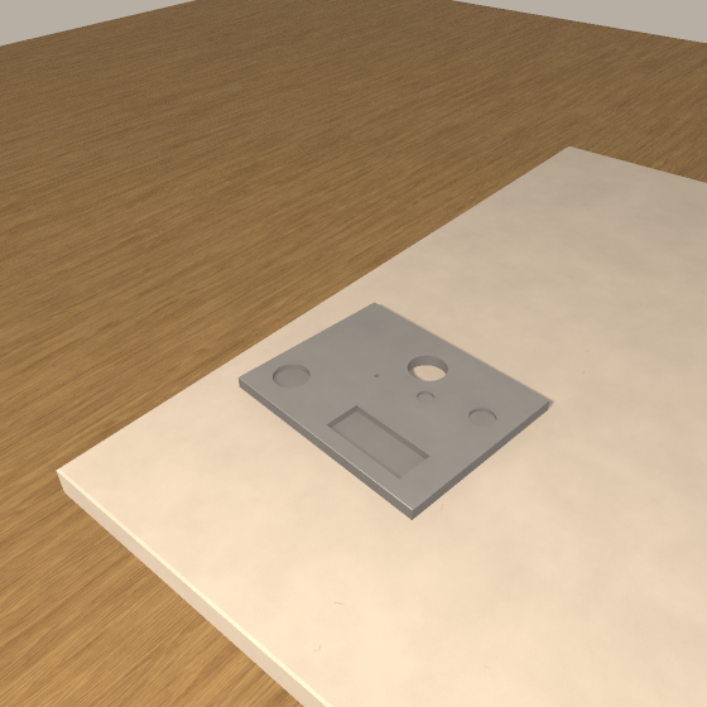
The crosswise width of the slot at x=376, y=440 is 3.5 cm.
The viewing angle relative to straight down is 52 deg.
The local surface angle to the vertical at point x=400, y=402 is 90 deg.
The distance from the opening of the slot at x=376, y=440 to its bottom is 0.7 cm.
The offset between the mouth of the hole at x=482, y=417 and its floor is 0.4 cm.
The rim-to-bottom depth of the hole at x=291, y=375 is 0.6 cm.
